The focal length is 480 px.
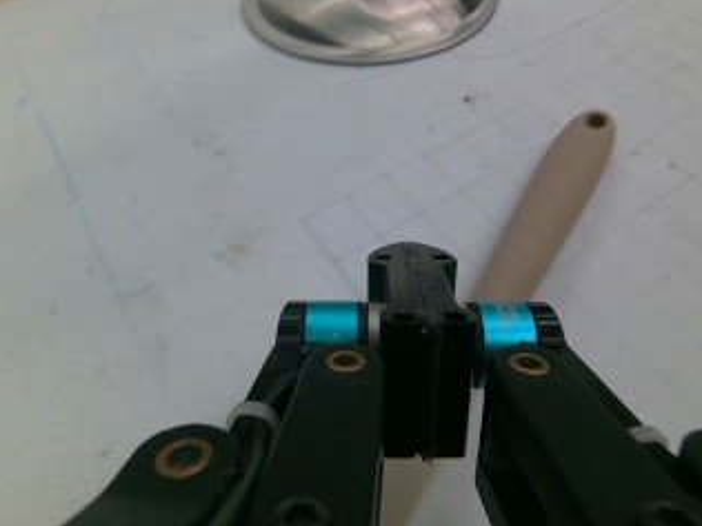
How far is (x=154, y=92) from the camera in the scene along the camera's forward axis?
0.240m

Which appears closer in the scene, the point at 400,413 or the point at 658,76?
the point at 400,413

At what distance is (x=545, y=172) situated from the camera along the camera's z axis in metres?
0.183

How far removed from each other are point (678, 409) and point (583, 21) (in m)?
0.210

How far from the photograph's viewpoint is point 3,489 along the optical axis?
137 millimetres

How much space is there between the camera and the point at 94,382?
15.4cm

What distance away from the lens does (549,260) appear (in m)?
0.164

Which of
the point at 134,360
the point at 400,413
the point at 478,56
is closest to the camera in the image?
the point at 400,413

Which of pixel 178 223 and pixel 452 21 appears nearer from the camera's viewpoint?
pixel 178 223

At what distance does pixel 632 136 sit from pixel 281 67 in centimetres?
16.8

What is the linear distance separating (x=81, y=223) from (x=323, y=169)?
0.325ft

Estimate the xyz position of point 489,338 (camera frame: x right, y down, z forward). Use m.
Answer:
(0.022, 0.012, 0.075)

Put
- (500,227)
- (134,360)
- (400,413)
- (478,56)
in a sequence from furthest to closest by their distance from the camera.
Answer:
(478,56) → (500,227) → (134,360) → (400,413)

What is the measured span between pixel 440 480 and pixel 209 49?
0.240m

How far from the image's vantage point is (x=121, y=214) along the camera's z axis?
0.195 metres

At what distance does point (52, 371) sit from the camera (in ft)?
0.516

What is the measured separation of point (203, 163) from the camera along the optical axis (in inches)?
8.22

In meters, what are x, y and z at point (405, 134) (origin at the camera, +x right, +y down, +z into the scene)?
(0.024, -0.057, 0.211)

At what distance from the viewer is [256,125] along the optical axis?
0.221 meters

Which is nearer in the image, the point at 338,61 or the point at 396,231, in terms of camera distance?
the point at 396,231

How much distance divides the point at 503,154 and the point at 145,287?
0.150 meters

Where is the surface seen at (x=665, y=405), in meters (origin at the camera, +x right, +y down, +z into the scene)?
(0.092, 0.042, 0.138)

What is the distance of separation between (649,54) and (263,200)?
20.3 cm
